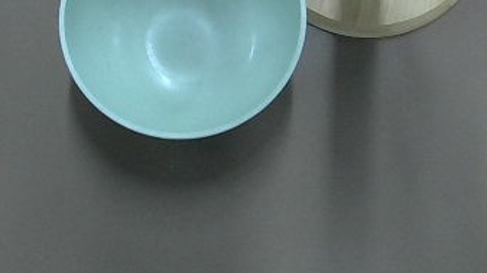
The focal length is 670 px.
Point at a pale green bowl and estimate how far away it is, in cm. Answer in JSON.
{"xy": [181, 15], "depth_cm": 41.3}
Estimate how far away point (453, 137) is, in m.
0.399
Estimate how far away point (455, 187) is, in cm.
39.3
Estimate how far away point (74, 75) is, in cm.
35.7
